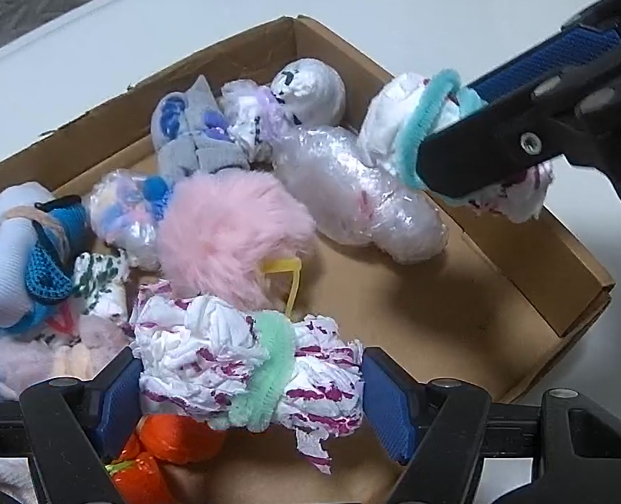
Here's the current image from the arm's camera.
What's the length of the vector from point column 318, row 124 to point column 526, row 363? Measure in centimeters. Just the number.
14.2

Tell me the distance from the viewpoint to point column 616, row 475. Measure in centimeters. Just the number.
6.9

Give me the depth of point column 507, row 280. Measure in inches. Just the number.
9.3

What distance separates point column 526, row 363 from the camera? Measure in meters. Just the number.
0.219

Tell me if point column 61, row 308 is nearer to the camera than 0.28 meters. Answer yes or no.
yes

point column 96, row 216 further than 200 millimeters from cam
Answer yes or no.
yes

